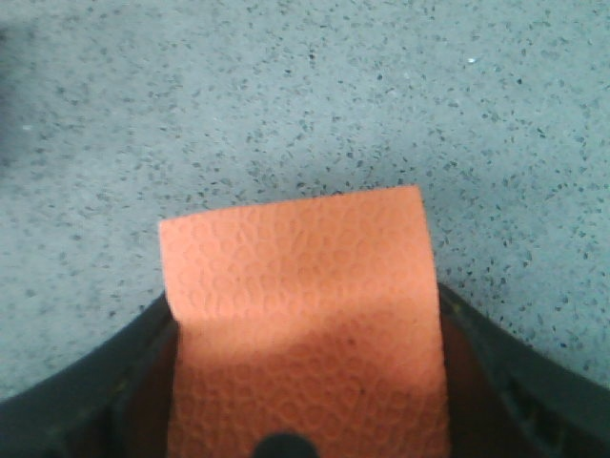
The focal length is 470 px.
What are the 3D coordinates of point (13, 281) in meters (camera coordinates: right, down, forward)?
(-0.105, 0.027, 0.169)

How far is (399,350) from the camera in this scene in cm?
9.7

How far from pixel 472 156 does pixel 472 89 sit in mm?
29

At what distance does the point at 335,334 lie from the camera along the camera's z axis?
0.319ft

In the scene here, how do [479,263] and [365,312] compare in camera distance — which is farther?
[479,263]

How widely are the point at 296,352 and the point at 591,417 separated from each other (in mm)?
52

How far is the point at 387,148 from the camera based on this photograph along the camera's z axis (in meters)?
0.180

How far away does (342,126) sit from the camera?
0.184m

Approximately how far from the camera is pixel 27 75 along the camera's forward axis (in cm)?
19.5

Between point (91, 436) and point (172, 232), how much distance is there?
0.044 m

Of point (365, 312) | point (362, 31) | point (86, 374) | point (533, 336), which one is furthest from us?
point (362, 31)

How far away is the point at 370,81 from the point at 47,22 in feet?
0.464

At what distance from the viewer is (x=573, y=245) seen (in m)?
0.166

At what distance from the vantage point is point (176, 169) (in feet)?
0.594

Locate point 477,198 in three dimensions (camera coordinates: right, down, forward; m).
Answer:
(0.063, -0.003, 0.173)

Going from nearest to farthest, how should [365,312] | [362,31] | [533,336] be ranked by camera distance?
1. [365,312]
2. [533,336]
3. [362,31]

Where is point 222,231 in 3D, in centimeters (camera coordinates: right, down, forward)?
(-1.8, 0.5, 10.2)

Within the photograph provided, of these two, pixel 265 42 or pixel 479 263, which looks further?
pixel 265 42

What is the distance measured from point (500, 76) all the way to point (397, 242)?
4.70 inches

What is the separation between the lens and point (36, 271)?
0.170 meters

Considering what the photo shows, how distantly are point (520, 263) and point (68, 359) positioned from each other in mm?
160

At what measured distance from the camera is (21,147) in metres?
0.185
